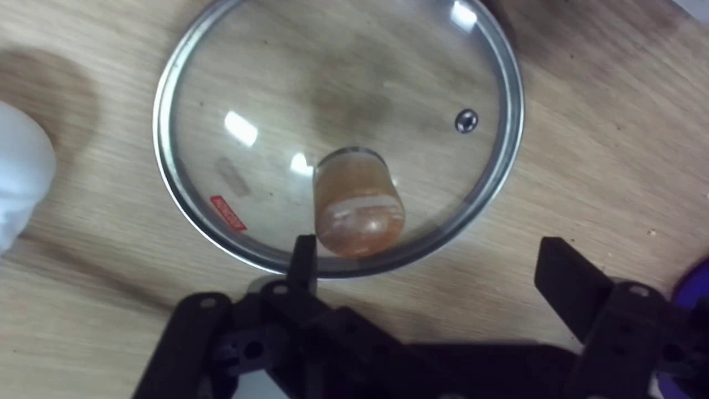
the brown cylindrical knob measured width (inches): 1.5
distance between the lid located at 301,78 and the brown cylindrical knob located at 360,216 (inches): 2.8
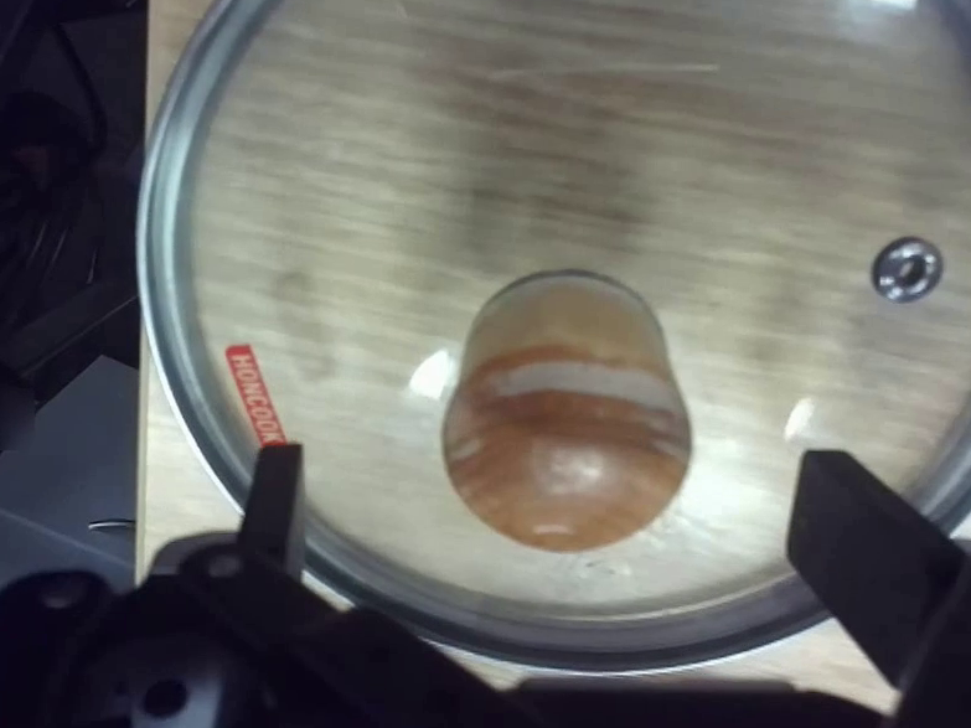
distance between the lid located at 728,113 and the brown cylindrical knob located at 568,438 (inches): 3.5
